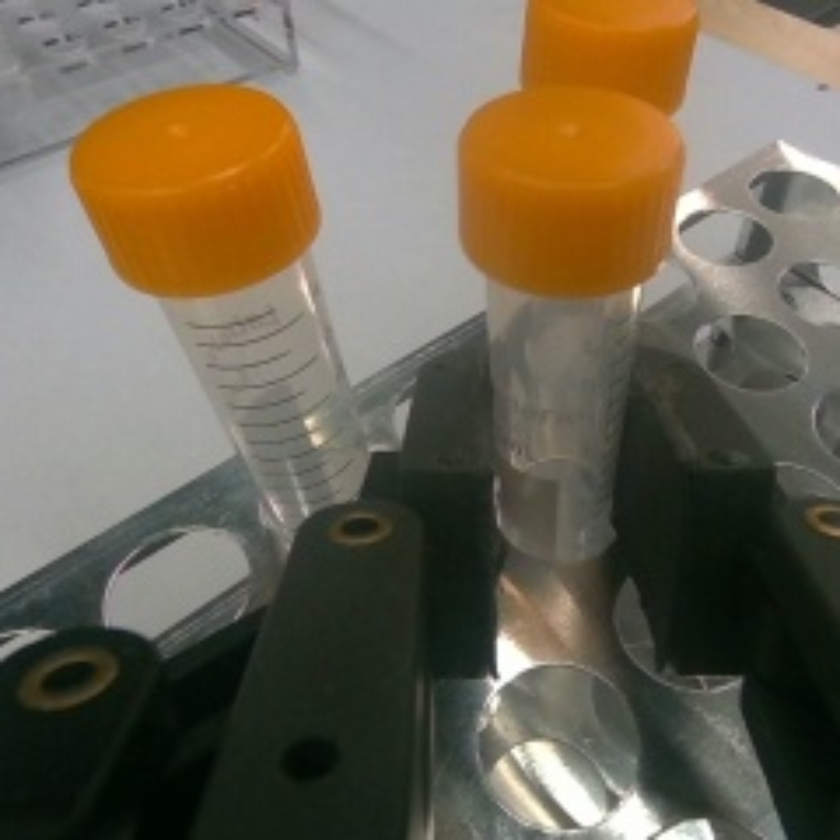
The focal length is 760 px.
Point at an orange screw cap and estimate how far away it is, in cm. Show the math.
Location: (617, 43)
Edge pixels: (523, 56), (691, 56)
Size in the image = 691 - 523 = 168 px
True size ≈ 2.0 cm
Depth = focal length · true size / size in the image = 760 · 2.0 / 168 = 9.0 cm
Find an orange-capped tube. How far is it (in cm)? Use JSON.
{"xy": [568, 148], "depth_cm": 6.0}
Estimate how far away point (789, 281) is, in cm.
14.7
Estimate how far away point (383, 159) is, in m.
0.295
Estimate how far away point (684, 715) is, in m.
0.081
